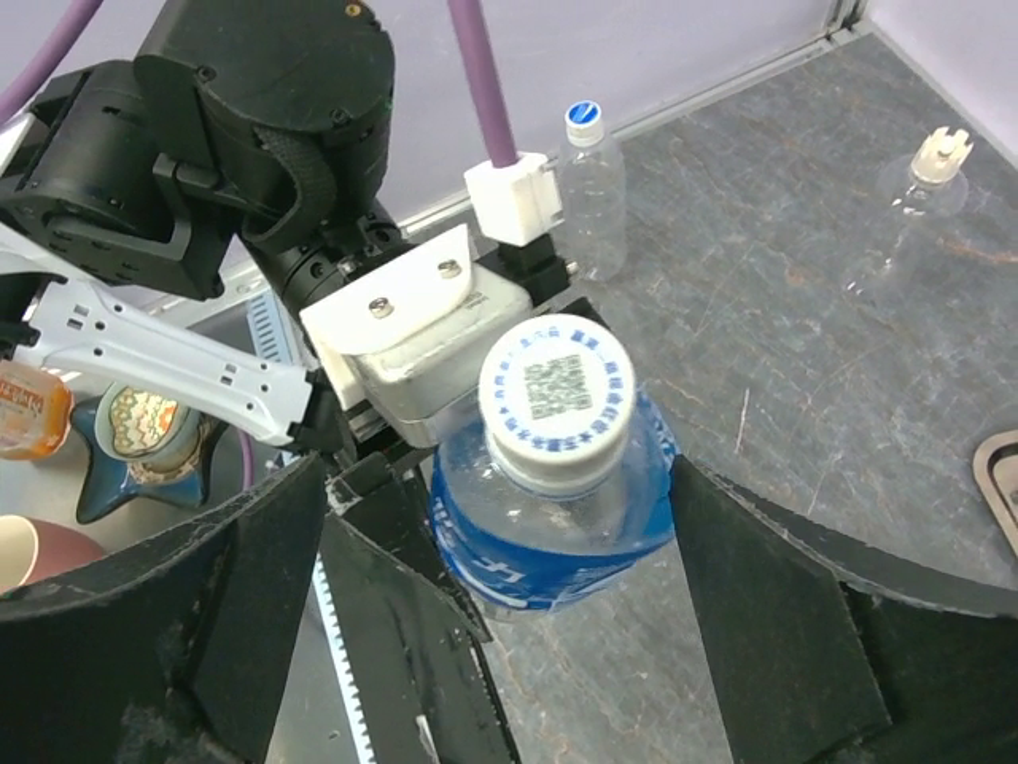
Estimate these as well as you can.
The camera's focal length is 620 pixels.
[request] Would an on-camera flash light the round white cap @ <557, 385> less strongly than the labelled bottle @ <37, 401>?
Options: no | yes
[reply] no
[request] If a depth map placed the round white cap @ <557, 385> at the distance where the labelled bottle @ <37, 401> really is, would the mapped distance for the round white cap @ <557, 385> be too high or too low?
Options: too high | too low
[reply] too high
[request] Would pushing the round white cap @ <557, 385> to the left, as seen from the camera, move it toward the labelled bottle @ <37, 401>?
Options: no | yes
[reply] yes
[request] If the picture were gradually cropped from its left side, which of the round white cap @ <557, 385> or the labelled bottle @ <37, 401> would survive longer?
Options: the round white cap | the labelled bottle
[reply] the round white cap
